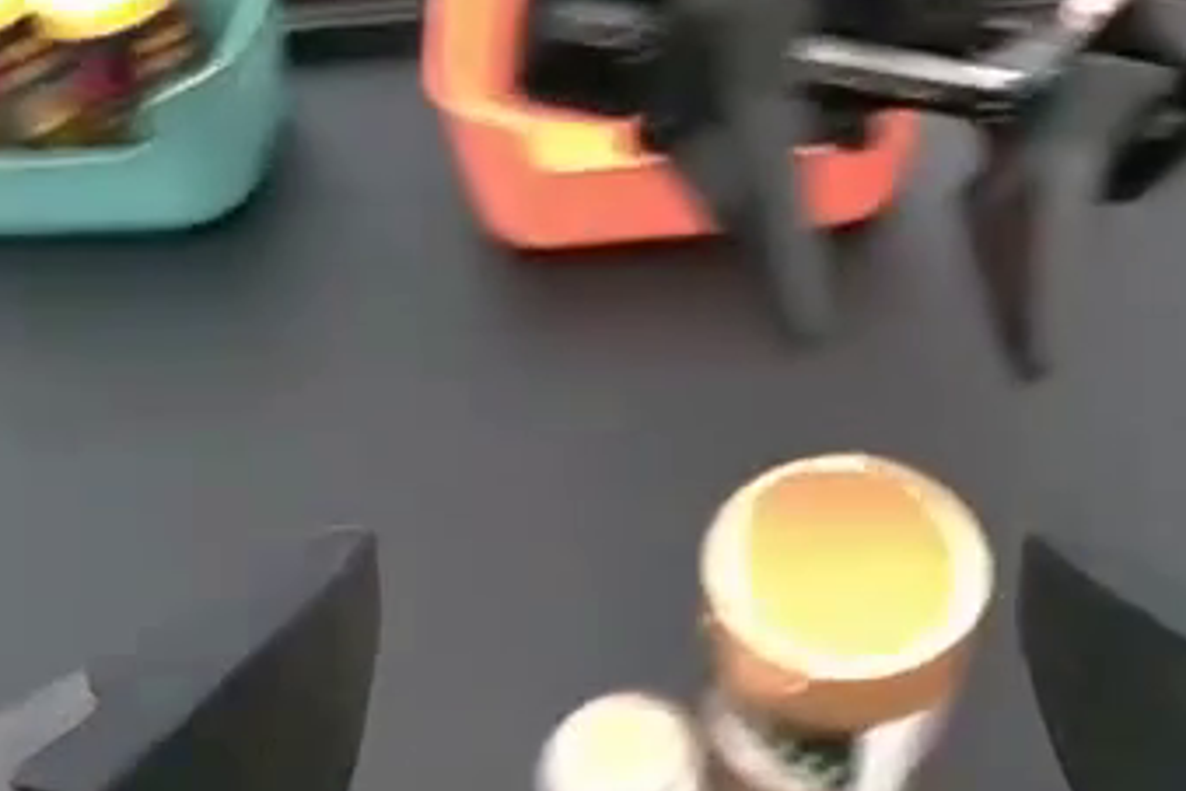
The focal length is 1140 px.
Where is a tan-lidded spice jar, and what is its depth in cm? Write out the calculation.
Pixel: (844, 547)
Edges: (704, 587), (946, 704)
Size in pixels = √((946 − 704)² + (704 − 587)²) = 269 px
Real size ≈ 6.0 cm
Distance = focal length × real size / size in pixels = 1140 × 6.0 / 269 = 25.4 cm
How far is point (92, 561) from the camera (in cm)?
40.2
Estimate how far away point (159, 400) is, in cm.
45.5
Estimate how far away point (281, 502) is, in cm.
41.7
